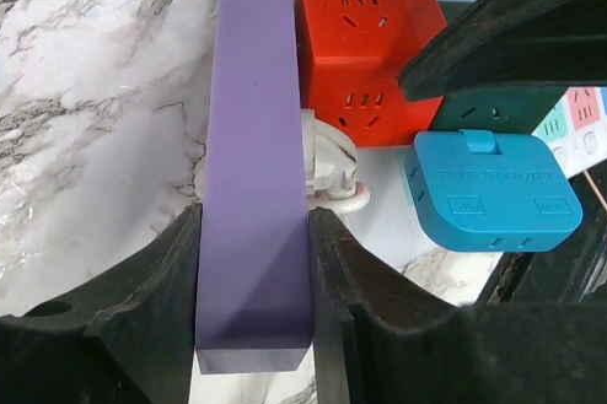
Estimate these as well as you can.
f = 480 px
- If this picture were rotated 90 degrees clockwise, which of the blue adapter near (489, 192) or the red cube socket would be further left?
= the blue adapter
- If the frame were rotated by two half-turns, where would the blue adapter sit relative to the red cube socket, left or right?
= right
- If this photo were flipped left-to-right, would the red cube socket be to the left or right of the blue adapter?
= right
